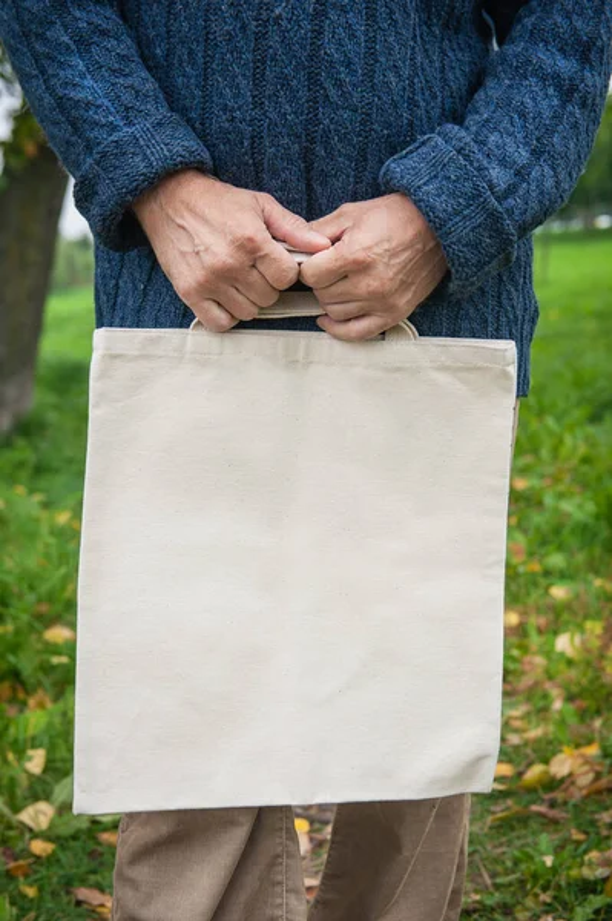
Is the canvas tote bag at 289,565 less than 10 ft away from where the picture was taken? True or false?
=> true
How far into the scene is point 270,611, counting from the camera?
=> about 4.7 ft
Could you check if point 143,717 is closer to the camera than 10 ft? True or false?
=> true
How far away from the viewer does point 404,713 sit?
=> about 4.8 ft
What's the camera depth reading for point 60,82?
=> about 4.6 ft
